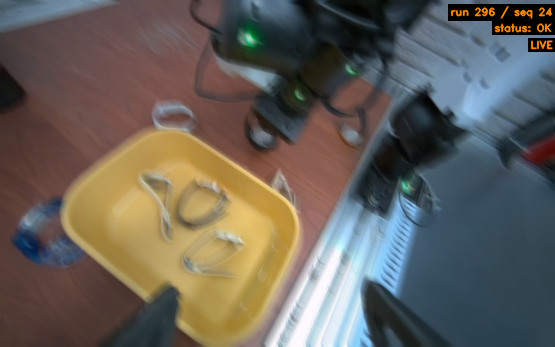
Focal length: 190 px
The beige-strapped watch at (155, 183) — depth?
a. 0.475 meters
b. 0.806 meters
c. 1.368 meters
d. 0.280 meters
d

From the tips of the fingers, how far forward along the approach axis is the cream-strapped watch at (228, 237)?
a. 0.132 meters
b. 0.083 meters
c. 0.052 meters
a

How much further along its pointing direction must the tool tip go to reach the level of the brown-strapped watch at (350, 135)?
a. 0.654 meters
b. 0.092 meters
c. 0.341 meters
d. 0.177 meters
c

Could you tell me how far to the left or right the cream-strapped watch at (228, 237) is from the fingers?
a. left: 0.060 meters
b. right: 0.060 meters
a

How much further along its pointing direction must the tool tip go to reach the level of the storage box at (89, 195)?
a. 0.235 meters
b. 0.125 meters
b

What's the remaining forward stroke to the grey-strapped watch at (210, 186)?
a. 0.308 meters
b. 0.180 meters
b

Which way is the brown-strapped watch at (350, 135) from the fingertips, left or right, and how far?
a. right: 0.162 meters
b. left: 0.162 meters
a

